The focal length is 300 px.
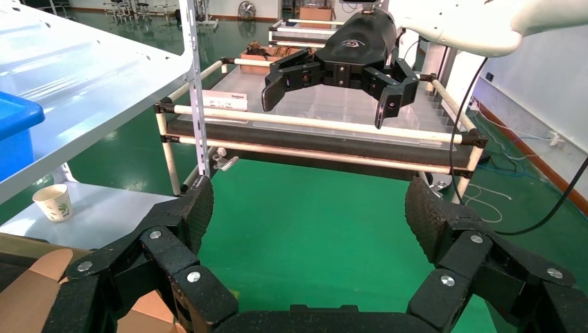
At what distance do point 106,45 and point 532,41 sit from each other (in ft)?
10.496

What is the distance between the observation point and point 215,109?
103.2cm

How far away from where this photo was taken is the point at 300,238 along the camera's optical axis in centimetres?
64.0

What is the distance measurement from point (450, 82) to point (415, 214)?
174.5cm

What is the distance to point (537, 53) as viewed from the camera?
2486 mm

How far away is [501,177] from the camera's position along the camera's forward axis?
223.1 centimetres

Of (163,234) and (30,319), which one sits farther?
(30,319)

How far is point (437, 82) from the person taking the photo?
54.69 inches

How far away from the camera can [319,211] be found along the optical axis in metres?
0.715

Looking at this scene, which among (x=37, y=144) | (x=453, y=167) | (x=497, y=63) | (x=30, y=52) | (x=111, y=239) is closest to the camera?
(x=37, y=144)

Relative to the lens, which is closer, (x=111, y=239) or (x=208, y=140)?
(x=111, y=239)

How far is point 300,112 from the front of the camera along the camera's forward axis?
43.85 inches

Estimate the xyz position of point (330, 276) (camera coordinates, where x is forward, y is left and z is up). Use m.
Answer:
(0.564, -0.067, -0.199)

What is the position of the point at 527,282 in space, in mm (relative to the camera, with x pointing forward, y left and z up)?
(92, -72, -35)

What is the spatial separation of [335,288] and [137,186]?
6.098ft

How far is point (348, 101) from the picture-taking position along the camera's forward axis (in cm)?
123.1

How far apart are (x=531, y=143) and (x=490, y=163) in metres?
0.399

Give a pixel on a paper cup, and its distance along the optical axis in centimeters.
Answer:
(52, 202), 76.1 centimeters
